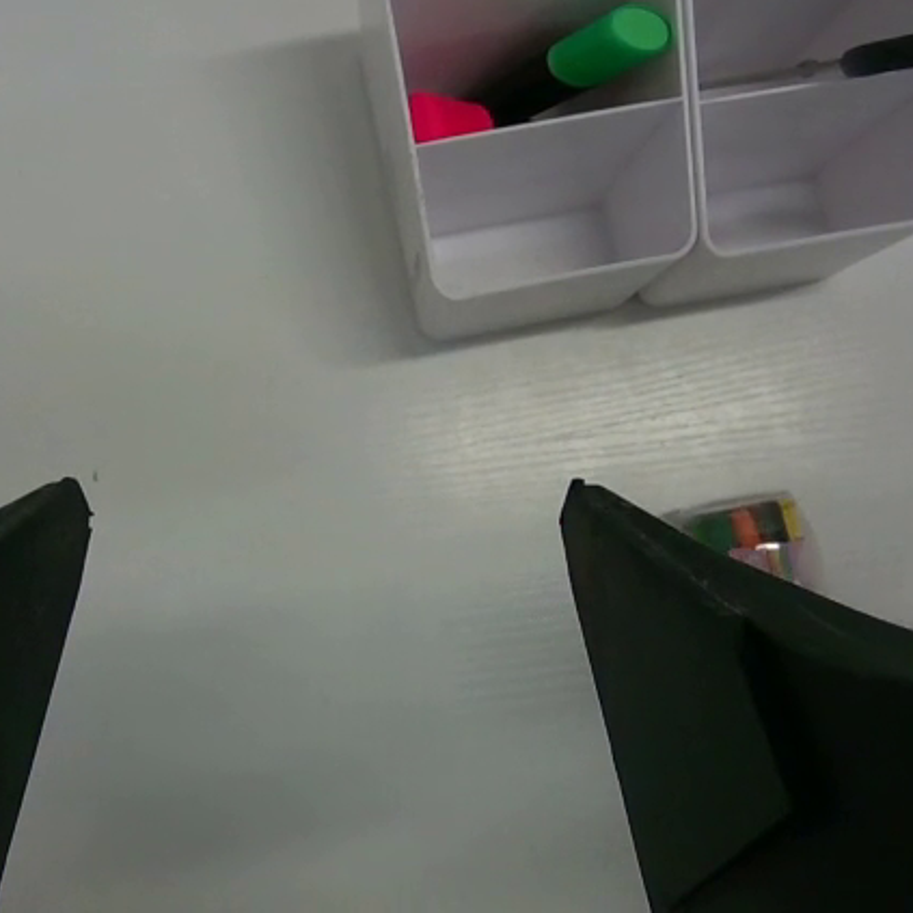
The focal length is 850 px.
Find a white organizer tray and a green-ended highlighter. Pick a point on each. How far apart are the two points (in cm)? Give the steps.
White organizer tray: at (670, 191), depth ~ 29.6 cm
Green-ended highlighter: at (633, 33), depth ~ 26.8 cm
Gap in the image plane ~ 4.9 cm
Depth gap = 29.6 - 26.8 = 2.8 cm
Total distance = sqrt(gap in the image plane**2 + depth gap**2) = sqrt(4.9**2 + 2.8**2) = 5.6 cm
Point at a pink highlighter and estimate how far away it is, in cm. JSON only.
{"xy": [441, 115], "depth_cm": 29.3}
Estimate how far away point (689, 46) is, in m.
0.270
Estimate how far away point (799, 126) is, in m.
0.309
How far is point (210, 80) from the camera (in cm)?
37.6
